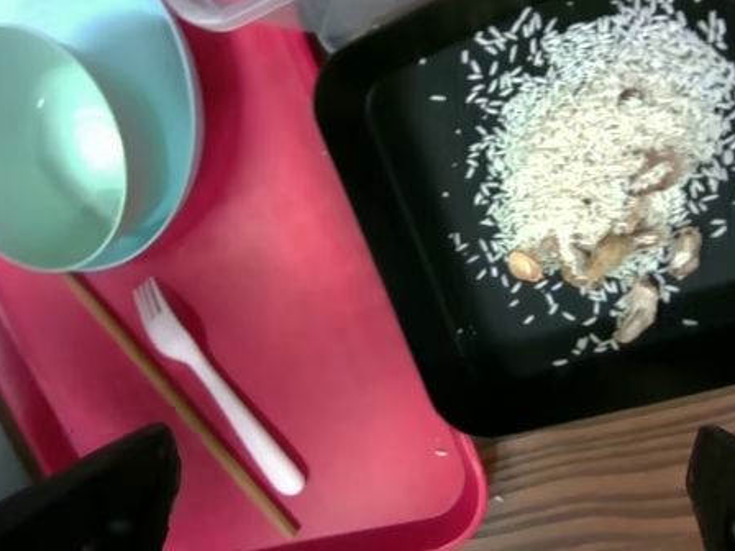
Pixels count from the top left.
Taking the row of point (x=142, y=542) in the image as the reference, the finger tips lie above it.
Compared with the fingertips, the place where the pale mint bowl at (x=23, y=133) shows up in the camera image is higher.
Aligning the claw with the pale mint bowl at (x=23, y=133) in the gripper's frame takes 23 centimeters left and 1 centimeter up.
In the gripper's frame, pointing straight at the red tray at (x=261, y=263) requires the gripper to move down.
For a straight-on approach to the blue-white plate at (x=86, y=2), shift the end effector 19 centimeters left and 8 centimeters up.
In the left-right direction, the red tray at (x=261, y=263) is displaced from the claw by 10 centimeters left.
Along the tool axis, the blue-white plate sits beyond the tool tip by 24 centimeters.
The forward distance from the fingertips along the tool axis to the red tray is 20 centimeters.
